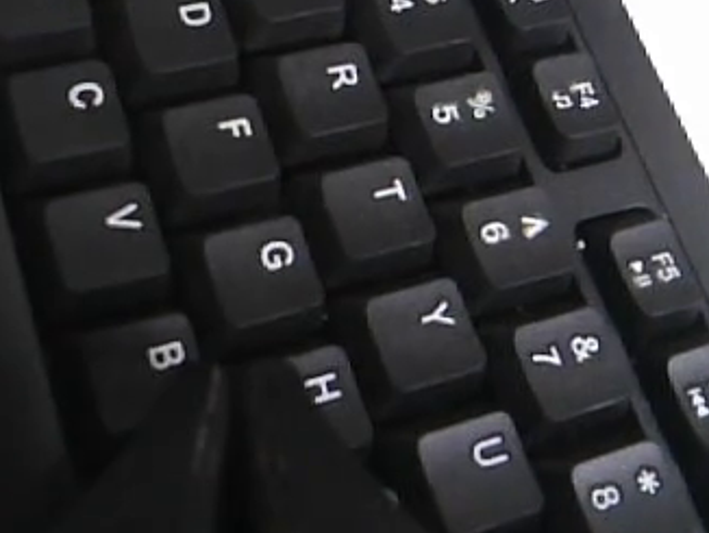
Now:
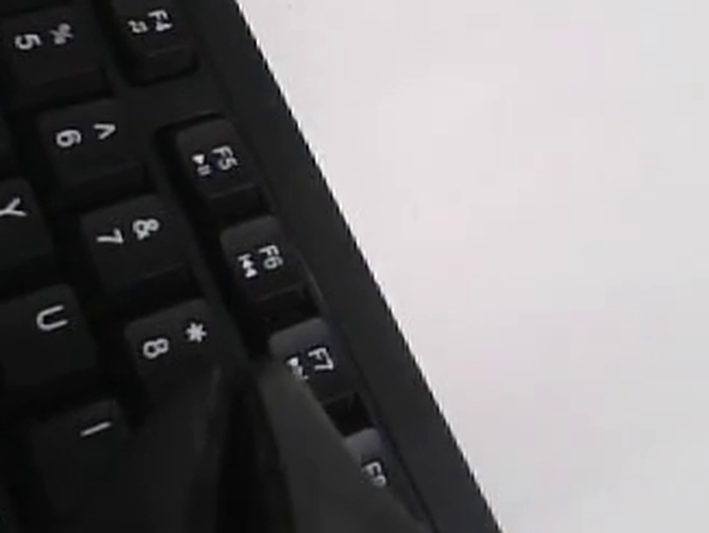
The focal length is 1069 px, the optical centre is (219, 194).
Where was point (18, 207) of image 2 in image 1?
[445, 313]
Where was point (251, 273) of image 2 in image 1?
[703, 411]
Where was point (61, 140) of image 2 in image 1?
[487, 234]
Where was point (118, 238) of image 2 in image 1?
[555, 358]
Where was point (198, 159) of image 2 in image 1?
[637, 267]
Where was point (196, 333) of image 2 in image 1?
[649, 483]
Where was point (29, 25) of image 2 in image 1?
[446, 94]
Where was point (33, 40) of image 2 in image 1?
[451, 112]
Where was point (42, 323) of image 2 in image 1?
[480, 457]
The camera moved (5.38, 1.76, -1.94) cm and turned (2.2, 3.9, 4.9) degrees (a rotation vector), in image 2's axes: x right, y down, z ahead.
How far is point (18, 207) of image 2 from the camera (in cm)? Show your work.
In image 1: (445, 313)
Lens distortion: small
With the camera's turn undone = (445, 313) rotated by (-2.2, -3.9, -4.9) degrees = (382, 336)
Disparity in x = 382 − 18 = 364 px
Pixels from centre = 382 − 219 = 163 px
Depth = (focal length × move right − pixels from centre × move ahead) ÷ disparity = (1069 × 5.38 − 163 × (-1.94)) ÷ 364 = (5751.22 − (-316.22)) ÷ 364 = 6067.44 ÷ 364 = 16.7 cm
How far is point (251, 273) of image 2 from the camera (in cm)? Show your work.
In image 1: (703, 411)
Lens distortion: small
With the camera's turn undone = (703, 411) rotated by (-2.2, -3.9, -4.9) degrees = (639, 409)
Disparity in x = 639 − 251 = 388 px
Pixels from centre = 639 − 219 = 420 px
Depth = (focal length × move right − pixels from centre × move ahead) ÷ disparity = (1069 × 5.38 − 420 × (-1.94)) ÷ 388 = (5751.22 − (-814.8)) ÷ 388 = 6566.02 ÷ 388 = 16.9 cm
